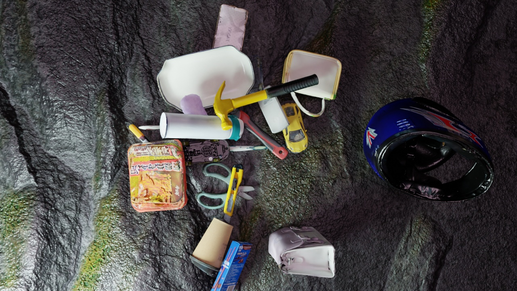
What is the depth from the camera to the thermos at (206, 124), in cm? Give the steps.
Edges: (159, 125), (243, 127)
True size across the line of sight ≈ 22.9 cm
Apparent size = √((243 − 159)² + (127 − 125)²) = 84 px
Focal length ≈ 370 px
Distance = focal length × true size ÷ apparent size = 370 × 22.9 ÷ 84 = 100.9 cm
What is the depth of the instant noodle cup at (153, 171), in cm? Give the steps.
Edges: (156, 141), (156, 211)
True size across the line of sight ≈ 19.0 cm
Apparent size = 211 − 141 = 70 px
Distance = focal length × true size ÷ apparent size = 370 × 19.0 ÷ 70 = 100.4 cm
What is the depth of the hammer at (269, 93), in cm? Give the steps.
Edges: (221, 125), (317, 76)
True size across the line of sight ≈ 29.4 cm
Apparent size = √((317 − 221)² + (125 − 76)²) = 108 px
Distance = focal length × true size ÷ apparent size = 370 × 29.4 ÷ 108 = 100.7 cm
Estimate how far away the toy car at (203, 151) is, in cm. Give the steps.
Edges: (184, 153), (229, 146)
True size across the line of sight ≈ 13.0 cm
Apparent size = √((229 − 184)² + (153 − 146)²) = 46 px
Distance = focal length × true size ÷ apparent size = 370 × 13.0 ÷ 46 = 104.6 cm
